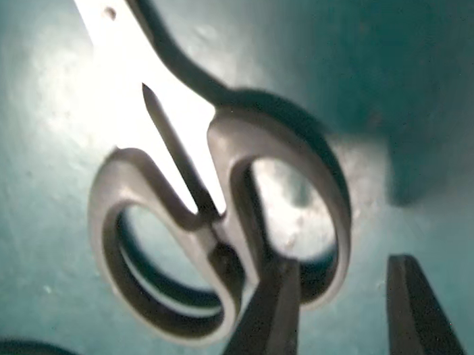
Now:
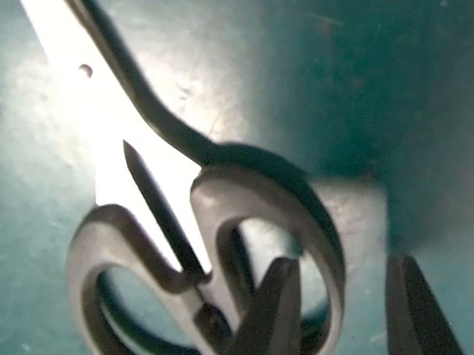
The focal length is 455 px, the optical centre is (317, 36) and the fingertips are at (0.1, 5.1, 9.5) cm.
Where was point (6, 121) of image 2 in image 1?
[32, 65]
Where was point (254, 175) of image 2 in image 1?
[266, 118]
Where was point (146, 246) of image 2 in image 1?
[163, 186]
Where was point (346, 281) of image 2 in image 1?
[353, 226]
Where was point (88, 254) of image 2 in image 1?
[108, 191]
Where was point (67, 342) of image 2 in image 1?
[87, 284]
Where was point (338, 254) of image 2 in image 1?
[345, 199]
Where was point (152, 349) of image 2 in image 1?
[168, 292]
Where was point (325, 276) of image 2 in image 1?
[333, 220]
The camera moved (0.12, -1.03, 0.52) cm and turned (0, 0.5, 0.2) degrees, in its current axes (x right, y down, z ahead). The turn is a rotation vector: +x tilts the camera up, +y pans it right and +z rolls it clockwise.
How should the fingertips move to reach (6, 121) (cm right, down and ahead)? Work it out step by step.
Same point in image 1: (32, 65)
Lens distortion: small
With the camera's turn undone = (32, 65) rotated by (0, -0.5, -0.2) degrees = (27, 66)
Disparity in y = 66 − 121 = -55 px
Pixels from centre = 66 − 36 = 30 px
Depth = (focal length × move down − pixels from centre × move ahead) / disparity = (455 × (-1.03) − 30 × 0.52) / (-55) = (-468.65 − 15.6) / (-55) = -484.25 / (-55) = 8.8 cm
Right of the camera ≈ -6.1 cm
Down from the camera ≈ 1.5 cm
Offset = (right, down, depth) − fingertips = (-6.1, 1.5, 8.8) − (0.1, 5.1, 9.5) = (-6.2, -3.6, -0.7) cm
Between the fingers? no
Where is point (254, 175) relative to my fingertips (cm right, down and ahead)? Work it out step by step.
Same point in image 1: (266, 118)
Lens distortion: small
With the camera's turn undone = (266, 118) rotated by (0, -0.5, -0.2) degrees = (262, 118)
Disparity in y = 118 − 175 = -57 px
Pixels from centre = 118 − 36 = 82 px
Depth = (focal length × move down − pixels from centre × move ahead) / disparity = (455 × (-1.03) − 82 × 0.52) / (-57) = (-468.65 − 42.64) / (-57) = -511.29 / (-57) = 9.0 cm
Right of the camera ≈ -1.2 cm
Down from the camera ≈ 2.6 cm
Offset = (right, down, depth) − fingertips = (-1.2, 2.6, 9.0) − (0.1, 5.1, 9.5) = (-1.3, -2.5, -0.5) cm
Between the fingers? no
